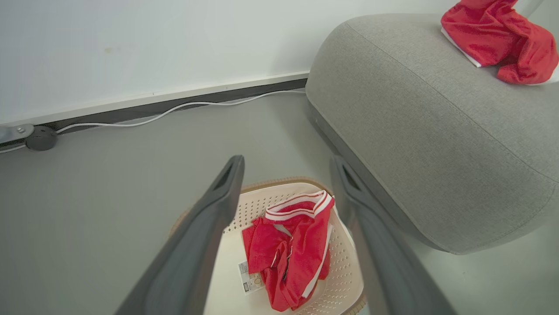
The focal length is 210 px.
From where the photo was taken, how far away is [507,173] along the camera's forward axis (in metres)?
0.30

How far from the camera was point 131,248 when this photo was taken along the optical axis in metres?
0.40

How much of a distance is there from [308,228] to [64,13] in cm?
59.7

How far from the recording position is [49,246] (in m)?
0.36

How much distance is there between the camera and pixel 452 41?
43.0 cm

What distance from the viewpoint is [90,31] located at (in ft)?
1.34

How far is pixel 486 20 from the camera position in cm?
37.8

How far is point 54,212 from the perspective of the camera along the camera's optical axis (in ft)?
1.29

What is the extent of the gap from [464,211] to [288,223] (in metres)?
0.31

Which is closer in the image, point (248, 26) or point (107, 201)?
point (107, 201)

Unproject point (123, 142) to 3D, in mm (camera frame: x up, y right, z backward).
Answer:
(19, -390, -531)

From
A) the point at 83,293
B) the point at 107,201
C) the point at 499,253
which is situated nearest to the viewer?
the point at 83,293

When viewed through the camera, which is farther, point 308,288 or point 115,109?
point 115,109

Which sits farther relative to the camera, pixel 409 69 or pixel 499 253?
pixel 499 253

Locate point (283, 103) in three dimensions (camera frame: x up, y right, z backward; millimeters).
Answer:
(167, 13, -767)

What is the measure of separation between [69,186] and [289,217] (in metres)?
0.47

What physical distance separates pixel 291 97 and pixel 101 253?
2.234 feet

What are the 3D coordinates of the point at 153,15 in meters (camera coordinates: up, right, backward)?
(0.282, -0.264, -0.442)

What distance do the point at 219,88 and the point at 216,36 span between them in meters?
0.15

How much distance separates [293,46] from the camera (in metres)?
0.67

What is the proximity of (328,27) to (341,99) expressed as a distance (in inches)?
11.57

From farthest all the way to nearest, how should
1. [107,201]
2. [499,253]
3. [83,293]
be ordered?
[499,253]
[107,201]
[83,293]

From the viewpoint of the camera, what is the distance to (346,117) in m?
0.52
